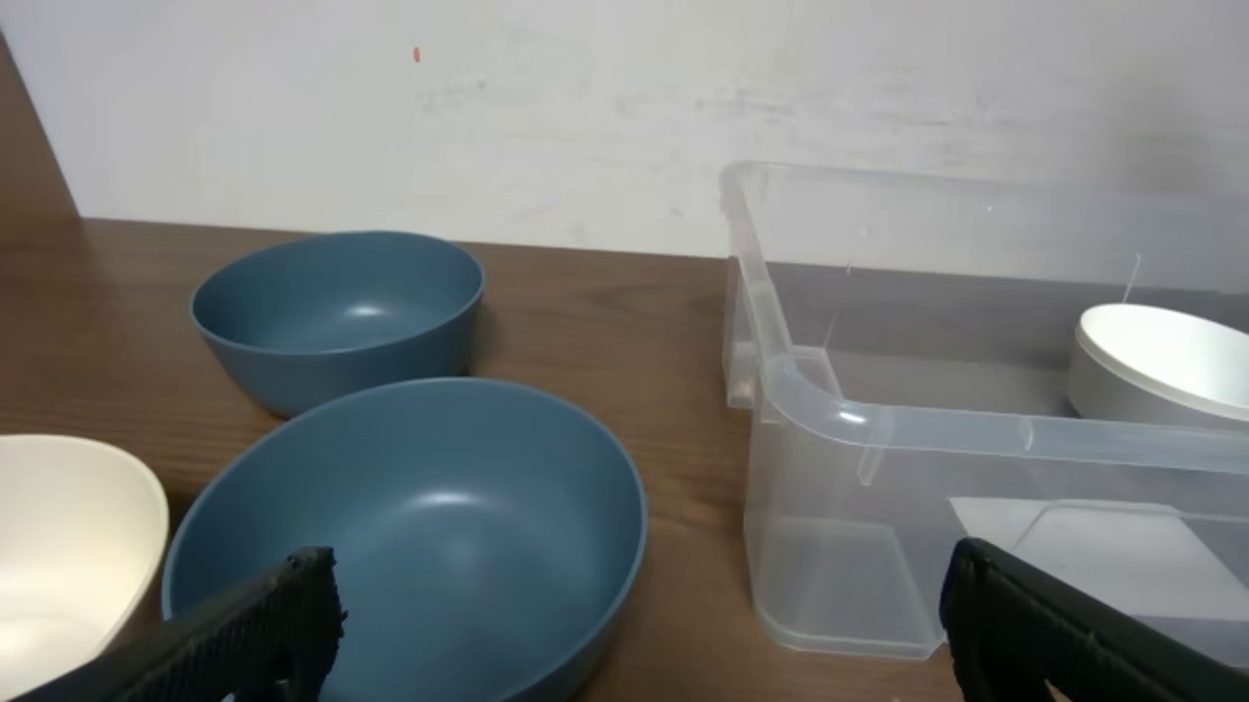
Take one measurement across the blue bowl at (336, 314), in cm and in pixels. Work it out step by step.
Physical size ≈ 15.5 cm
Edge pixels: (212, 348), (483, 279)
Size in the image = √((483 - 212)² + (348 - 279)²) = 280 px
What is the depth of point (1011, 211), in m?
0.41
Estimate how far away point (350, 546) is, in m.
0.29
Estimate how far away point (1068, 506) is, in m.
0.20
